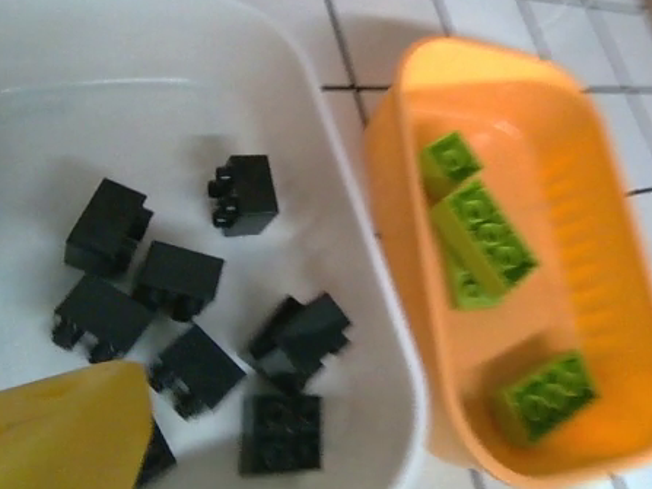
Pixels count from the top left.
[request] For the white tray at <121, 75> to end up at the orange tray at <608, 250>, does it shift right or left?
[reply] right
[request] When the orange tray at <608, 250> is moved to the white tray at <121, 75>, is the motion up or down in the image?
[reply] up
